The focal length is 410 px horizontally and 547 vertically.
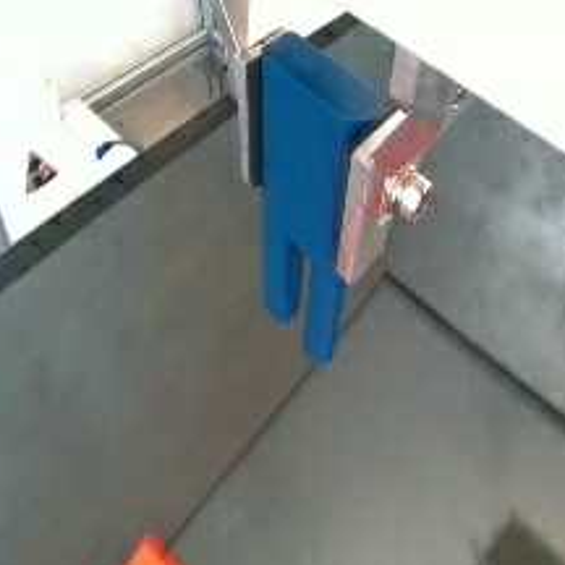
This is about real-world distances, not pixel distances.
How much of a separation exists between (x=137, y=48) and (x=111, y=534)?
74.3 cm

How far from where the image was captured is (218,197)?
0.386 m

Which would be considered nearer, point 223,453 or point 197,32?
point 223,453

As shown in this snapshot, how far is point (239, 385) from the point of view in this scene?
0.393 metres

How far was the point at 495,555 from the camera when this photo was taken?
340 millimetres

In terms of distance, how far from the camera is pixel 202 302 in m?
0.376

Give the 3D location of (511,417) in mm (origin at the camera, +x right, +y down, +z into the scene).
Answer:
(236, 104, 417)

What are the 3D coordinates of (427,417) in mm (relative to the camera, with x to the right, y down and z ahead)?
(149, 104, 418)

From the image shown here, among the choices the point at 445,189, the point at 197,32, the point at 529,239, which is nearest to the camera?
the point at 529,239

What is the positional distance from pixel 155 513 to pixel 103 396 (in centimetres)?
9.1

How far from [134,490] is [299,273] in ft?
0.810

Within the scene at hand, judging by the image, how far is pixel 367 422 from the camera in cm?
41.6

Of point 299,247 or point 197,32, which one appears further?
point 197,32

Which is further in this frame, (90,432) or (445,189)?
(445,189)

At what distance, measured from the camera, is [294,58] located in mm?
125

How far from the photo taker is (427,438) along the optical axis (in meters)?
0.407

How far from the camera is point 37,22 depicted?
70.7 cm

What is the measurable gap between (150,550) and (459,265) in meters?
0.377

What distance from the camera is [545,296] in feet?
1.373

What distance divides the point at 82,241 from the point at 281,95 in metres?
0.255

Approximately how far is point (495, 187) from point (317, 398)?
260 mm

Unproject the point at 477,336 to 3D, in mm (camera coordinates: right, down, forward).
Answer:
(215, 44, 449)

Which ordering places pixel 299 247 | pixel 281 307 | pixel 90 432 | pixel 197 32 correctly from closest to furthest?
pixel 299 247, pixel 281 307, pixel 90 432, pixel 197 32
